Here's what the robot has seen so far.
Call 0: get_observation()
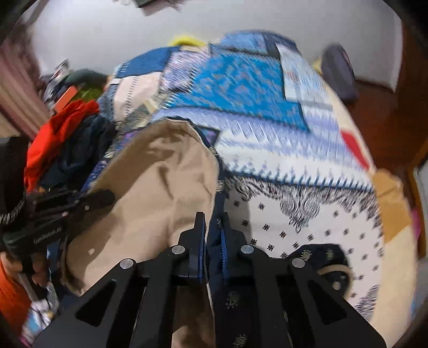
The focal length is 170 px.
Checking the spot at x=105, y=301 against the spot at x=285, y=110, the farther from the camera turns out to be the spot at x=285, y=110.
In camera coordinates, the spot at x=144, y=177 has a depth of 175 mm.
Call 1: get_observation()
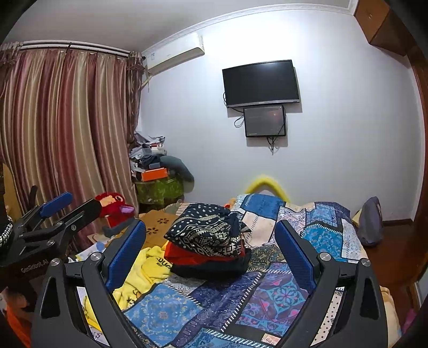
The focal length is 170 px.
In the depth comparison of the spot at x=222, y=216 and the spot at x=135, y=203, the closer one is the spot at x=222, y=216.
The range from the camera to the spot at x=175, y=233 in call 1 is 416 mm.
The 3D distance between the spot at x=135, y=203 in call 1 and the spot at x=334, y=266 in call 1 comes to 1955 mm.
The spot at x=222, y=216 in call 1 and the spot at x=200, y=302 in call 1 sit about 294 mm from each other.
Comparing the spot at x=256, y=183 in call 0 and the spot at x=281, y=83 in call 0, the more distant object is the spot at x=281, y=83 in call 0.
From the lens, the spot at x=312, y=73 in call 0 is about 309 mm away.
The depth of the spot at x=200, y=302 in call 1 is 393 mm.
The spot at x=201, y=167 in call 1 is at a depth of 1863 mm.
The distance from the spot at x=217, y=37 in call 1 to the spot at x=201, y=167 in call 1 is 1565 mm.
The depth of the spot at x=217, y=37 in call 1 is 1373 mm.
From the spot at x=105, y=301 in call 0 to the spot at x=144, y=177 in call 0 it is 144 mm.
